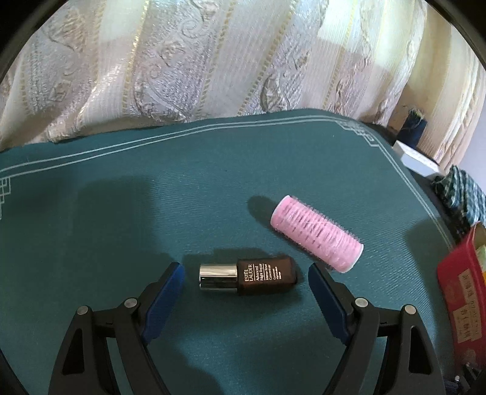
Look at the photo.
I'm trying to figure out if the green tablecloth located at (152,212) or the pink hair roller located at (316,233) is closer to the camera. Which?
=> the pink hair roller
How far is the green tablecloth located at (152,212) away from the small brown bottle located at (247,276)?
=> approx. 99 mm
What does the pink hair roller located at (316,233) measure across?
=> approx. 28 mm
